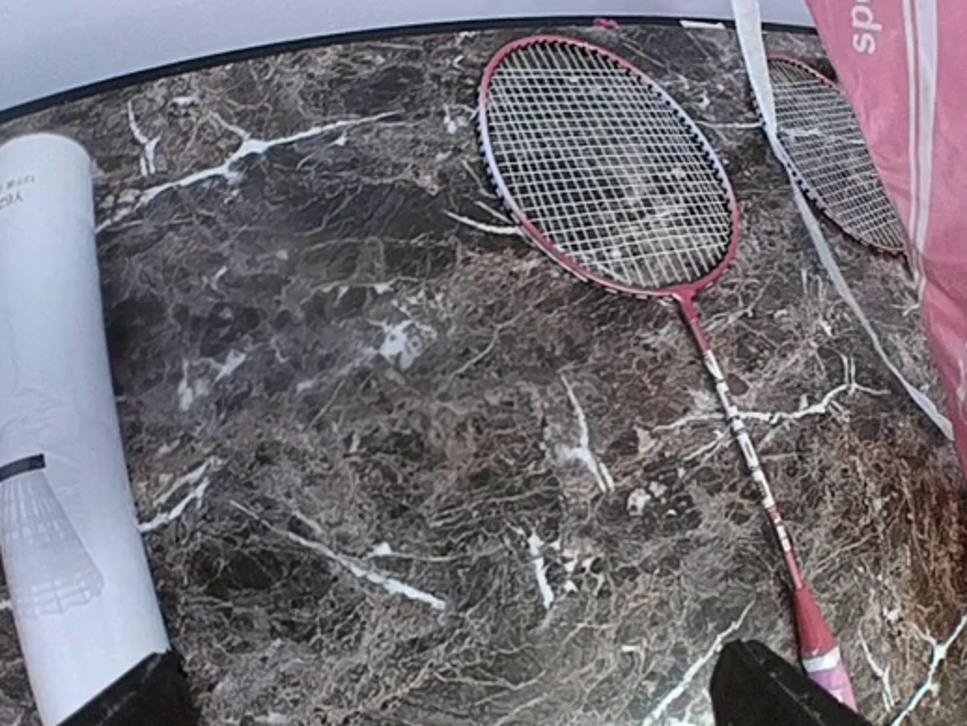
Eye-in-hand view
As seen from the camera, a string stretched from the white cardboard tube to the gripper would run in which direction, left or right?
right
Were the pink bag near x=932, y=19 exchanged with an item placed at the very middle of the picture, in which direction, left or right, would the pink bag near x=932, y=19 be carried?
left
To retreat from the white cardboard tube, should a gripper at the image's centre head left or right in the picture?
right
